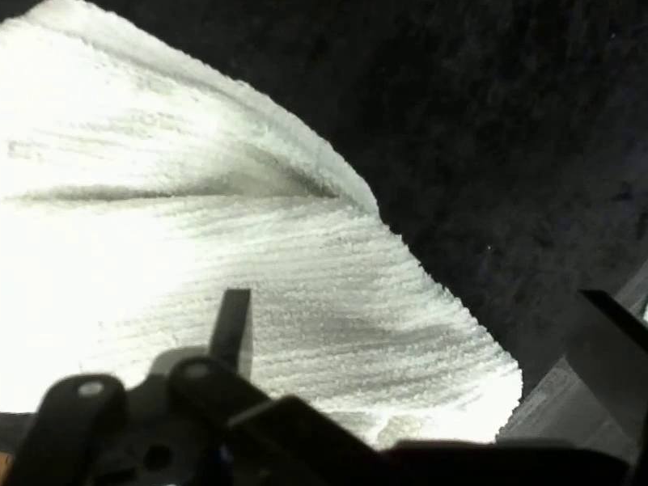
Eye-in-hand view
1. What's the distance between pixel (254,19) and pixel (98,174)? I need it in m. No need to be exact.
Estimated: 0.08 m.
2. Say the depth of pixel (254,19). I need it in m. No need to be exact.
Approximately 0.20 m.
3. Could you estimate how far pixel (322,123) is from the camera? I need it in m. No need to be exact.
Its depth is about 0.22 m.
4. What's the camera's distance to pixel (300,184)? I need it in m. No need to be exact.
Roughly 0.23 m from the viewpoint.
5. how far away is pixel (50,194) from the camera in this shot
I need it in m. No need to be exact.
It's 0.21 m away.
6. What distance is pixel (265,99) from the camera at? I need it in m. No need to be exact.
Its depth is about 0.21 m.
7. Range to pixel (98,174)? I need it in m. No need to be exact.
Roughly 0.21 m from the viewpoint.
